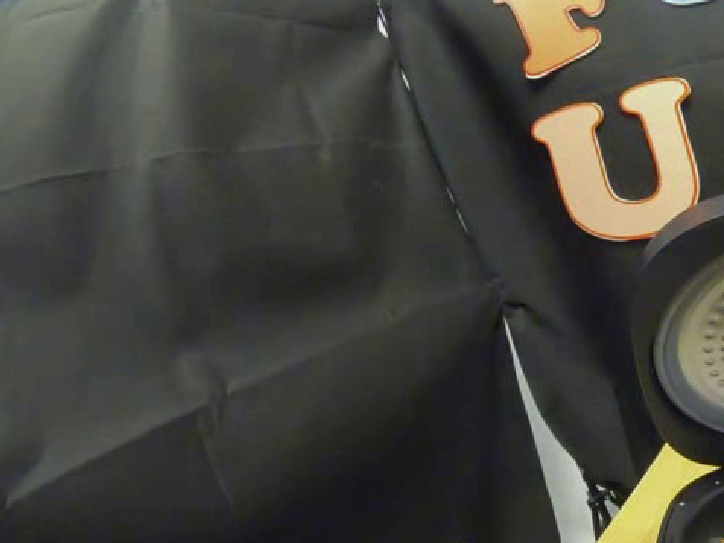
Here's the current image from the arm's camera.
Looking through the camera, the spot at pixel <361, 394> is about 29.7 inches away.
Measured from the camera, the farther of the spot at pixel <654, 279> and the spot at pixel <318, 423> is the spot at pixel <318, 423>.
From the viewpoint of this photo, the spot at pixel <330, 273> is 31.9 inches away.
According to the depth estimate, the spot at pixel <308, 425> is 26.7 inches from the camera.
